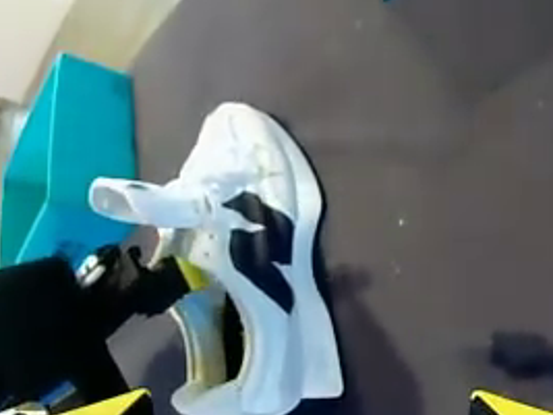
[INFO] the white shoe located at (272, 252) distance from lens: 327mm.
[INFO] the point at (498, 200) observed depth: 261mm.
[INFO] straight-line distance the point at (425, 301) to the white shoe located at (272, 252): 119mm.
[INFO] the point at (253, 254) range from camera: 317mm.
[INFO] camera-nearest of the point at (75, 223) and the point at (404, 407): The point at (404, 407).
